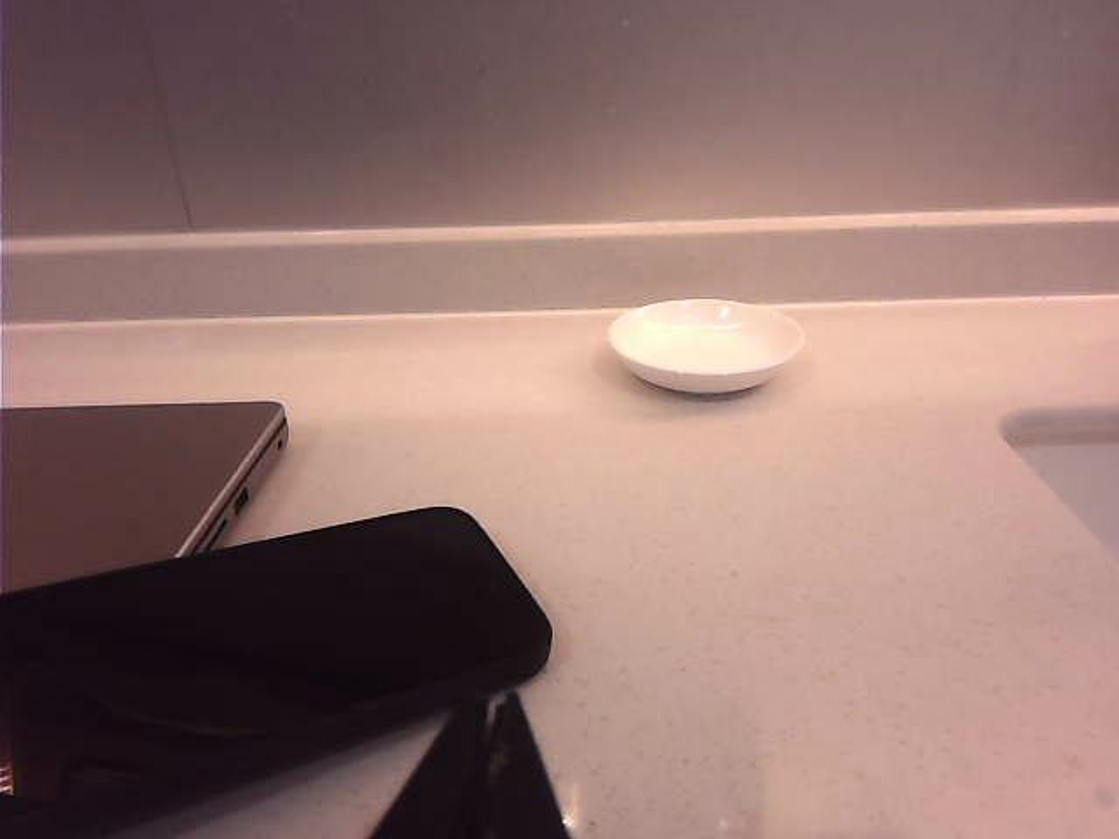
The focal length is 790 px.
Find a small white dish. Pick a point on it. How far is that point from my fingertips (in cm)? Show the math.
Where the fingertips would meet: pixel (495, 726), depth: about 9.6 cm
Small white dish: pixel (686, 345), depth: about 44.1 cm
Forward = object depth - fingertip depth = 44.1 - 9.6 = 34.5 cm
Right of the fingertips: about 7.4 cm
Down from the fingertips: about -7.7 cm
Distance = sqrt(forward^2 + right^2 + down^2) = sqrt(34.5^2 + 7.4^2 + (-7.7)^2) = 36.1 cm
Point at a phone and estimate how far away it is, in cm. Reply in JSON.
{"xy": [165, 682], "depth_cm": 22.1}
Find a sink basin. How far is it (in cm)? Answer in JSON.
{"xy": [1070, 444], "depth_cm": 35.3}
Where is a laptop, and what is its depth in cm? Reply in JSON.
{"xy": [111, 488], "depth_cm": 30.0}
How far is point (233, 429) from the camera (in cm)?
34.0
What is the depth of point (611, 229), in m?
0.497
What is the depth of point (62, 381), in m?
0.442
